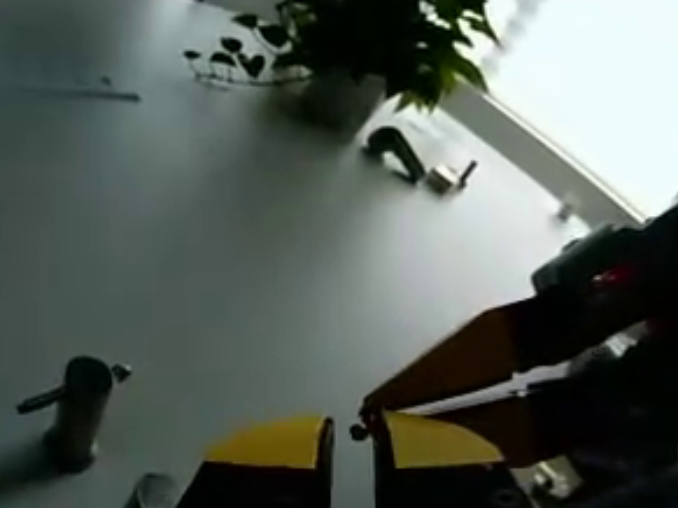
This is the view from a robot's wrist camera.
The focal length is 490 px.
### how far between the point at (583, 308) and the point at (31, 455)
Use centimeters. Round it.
23

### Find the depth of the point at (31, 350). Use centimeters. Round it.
22

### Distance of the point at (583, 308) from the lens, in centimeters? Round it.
14

